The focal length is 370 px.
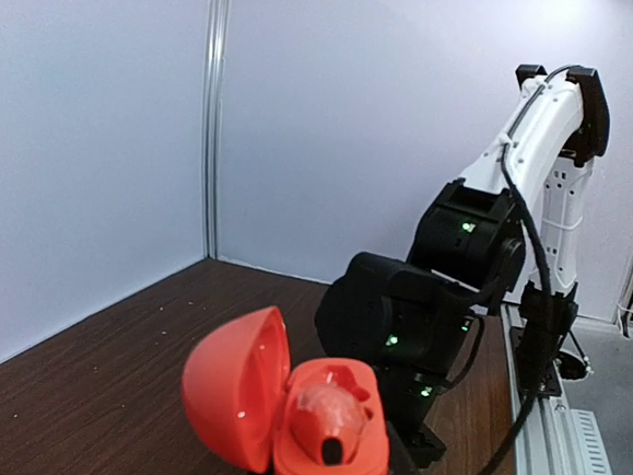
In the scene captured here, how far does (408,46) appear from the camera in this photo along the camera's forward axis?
0.67 metres

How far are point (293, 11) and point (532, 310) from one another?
0.78 meters

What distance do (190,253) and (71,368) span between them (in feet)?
1.59

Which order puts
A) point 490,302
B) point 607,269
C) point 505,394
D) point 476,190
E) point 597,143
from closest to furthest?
point 490,302, point 476,190, point 597,143, point 505,394, point 607,269

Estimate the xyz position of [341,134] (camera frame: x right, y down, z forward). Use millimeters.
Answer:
(53, -222, 769)

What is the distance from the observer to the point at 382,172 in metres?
0.76

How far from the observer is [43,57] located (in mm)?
436

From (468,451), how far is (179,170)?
2.592 ft

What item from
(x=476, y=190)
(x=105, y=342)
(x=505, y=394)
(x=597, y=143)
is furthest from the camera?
(x=105, y=342)

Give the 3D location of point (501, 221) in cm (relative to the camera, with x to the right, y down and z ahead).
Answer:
(13.2, -1.2, 24.1)

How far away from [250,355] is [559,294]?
503 mm

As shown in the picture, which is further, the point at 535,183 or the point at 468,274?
the point at 535,183

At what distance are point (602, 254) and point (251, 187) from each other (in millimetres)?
819

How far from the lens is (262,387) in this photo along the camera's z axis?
2.89 inches

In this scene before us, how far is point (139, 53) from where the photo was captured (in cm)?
62.5

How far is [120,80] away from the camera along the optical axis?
60.0 centimetres

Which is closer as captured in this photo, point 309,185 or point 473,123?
point 473,123

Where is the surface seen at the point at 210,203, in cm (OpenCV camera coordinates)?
(-27.5, -9.0, 92.4)

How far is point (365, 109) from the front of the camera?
0.74m

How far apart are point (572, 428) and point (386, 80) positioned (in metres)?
0.70

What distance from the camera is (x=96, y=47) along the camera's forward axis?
529mm

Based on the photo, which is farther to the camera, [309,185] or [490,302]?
[309,185]

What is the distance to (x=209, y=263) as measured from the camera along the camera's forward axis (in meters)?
0.88
